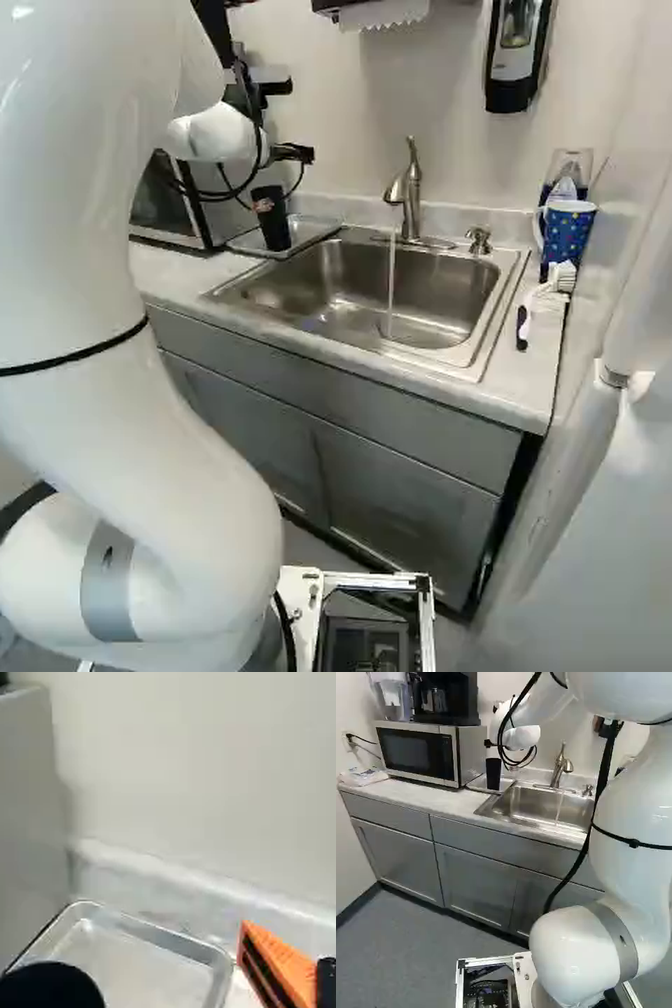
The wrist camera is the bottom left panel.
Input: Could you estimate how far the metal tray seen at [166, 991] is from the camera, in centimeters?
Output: about 41.7 centimeters
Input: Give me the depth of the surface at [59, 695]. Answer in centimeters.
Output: about 41.5 centimeters
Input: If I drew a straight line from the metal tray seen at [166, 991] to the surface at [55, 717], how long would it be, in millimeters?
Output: about 370 millimeters
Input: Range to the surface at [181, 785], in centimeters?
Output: about 42.2 centimeters
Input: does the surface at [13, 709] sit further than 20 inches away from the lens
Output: no
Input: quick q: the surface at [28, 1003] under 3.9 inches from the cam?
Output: no
